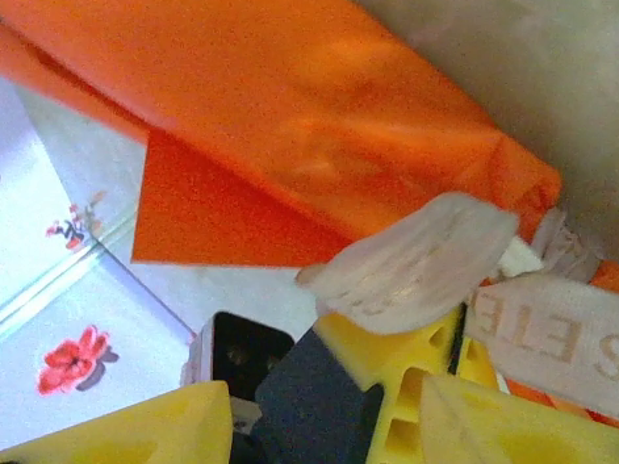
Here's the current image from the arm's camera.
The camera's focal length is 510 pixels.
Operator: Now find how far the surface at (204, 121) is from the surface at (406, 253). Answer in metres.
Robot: roughly 0.060 metres
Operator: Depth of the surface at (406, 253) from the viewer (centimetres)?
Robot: roughly 10.8 centimetres
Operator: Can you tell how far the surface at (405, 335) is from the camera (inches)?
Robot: roughly 5.1 inches
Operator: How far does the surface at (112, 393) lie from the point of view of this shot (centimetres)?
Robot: roughly 78.2 centimetres
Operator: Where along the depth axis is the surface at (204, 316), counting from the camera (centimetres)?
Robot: roughly 63.1 centimetres
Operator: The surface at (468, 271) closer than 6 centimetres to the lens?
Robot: no
